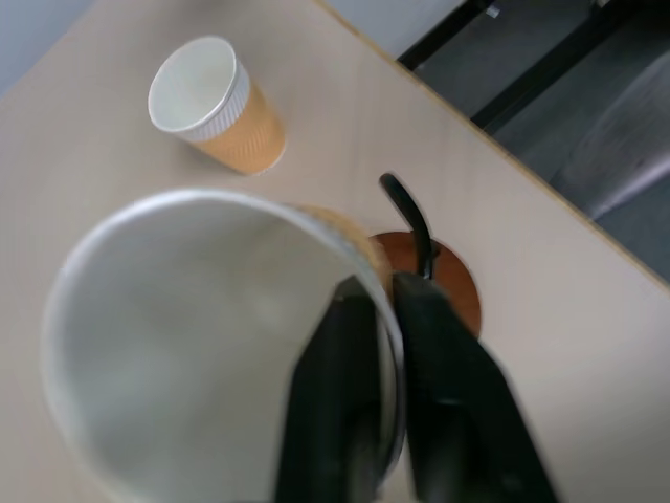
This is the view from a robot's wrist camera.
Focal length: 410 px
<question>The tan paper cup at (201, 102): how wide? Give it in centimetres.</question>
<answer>roughly 6.4 centimetres</answer>
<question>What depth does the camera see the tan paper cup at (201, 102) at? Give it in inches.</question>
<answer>Close to 11.3 inches.</answer>
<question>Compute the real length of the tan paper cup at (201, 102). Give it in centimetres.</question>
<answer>I'd guess 10.1 centimetres.</answer>
